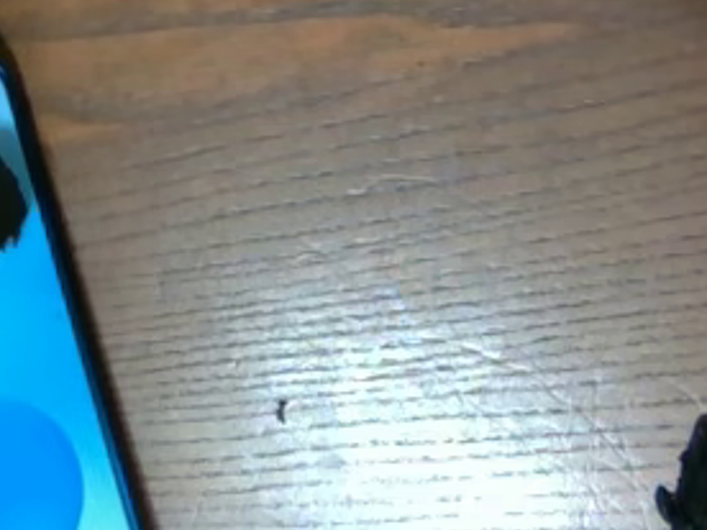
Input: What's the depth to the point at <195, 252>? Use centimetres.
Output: about 19.4 cm
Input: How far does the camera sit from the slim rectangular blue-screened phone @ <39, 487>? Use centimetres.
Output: about 18.4 cm
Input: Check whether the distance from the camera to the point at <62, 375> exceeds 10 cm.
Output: yes
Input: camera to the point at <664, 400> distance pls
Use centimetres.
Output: about 19.1 cm
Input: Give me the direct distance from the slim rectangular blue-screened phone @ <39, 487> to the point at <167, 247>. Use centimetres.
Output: about 6.2 cm
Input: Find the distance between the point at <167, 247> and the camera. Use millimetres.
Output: about 195 mm
